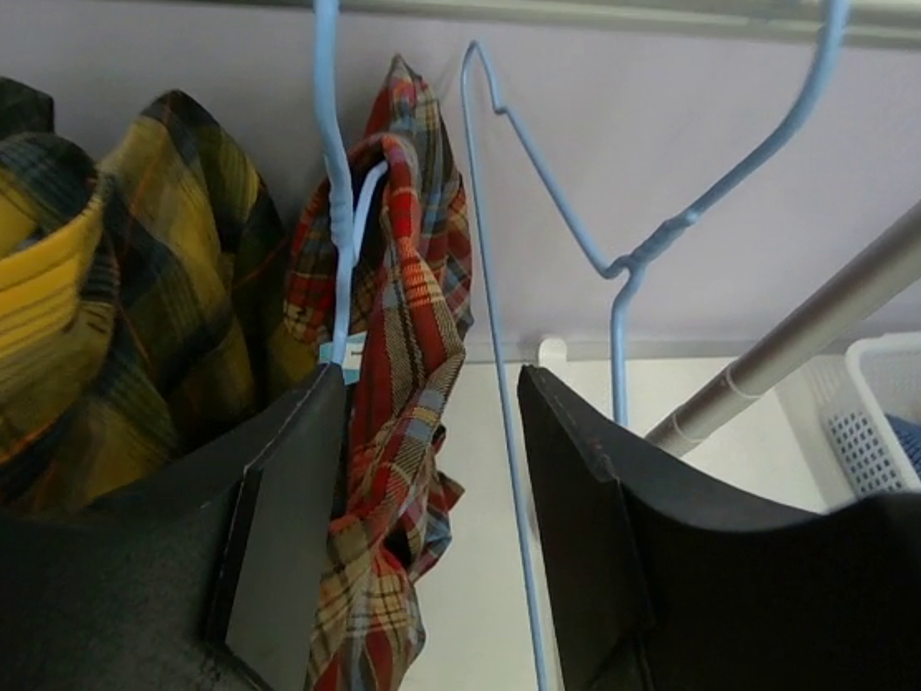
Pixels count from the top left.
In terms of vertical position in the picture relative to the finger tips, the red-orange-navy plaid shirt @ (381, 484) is further down.
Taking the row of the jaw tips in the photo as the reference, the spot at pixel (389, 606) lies below it.
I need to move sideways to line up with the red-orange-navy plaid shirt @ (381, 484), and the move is 14 mm to the left.
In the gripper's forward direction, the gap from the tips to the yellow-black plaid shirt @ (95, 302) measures 28 mm.
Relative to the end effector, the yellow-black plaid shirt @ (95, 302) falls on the left.
